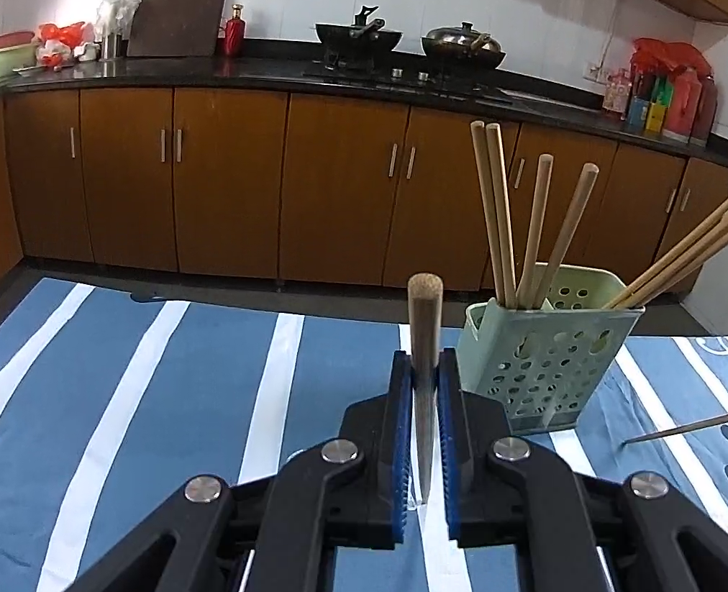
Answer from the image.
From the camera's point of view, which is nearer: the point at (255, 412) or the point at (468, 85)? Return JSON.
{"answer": "point at (255, 412)"}
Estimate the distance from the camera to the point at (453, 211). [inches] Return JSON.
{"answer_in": 58.8}
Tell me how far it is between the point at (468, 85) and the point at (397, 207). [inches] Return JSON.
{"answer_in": 21.7}
